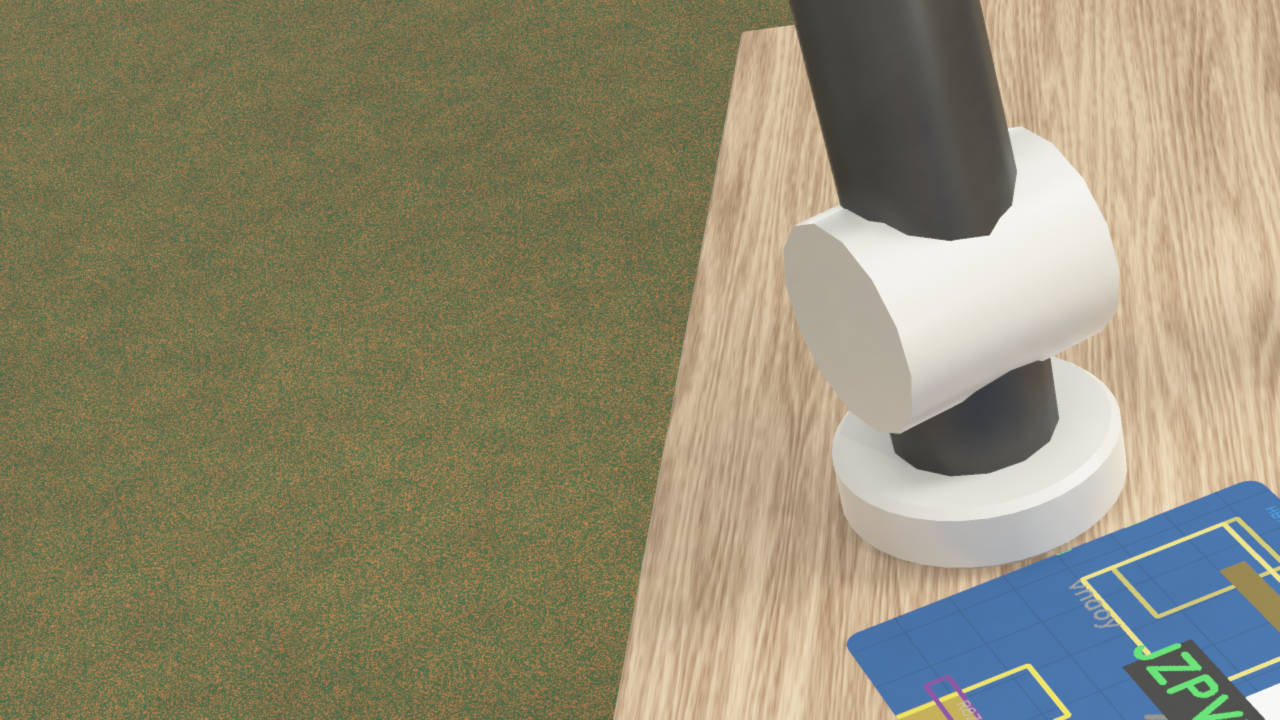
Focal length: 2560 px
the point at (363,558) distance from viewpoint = 239.8cm
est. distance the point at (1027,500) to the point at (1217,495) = 9.7cm
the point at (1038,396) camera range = 117.3cm
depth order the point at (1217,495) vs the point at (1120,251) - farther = the point at (1120,251)
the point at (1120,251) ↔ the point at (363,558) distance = 116.8cm
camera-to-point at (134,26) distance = 360.5cm
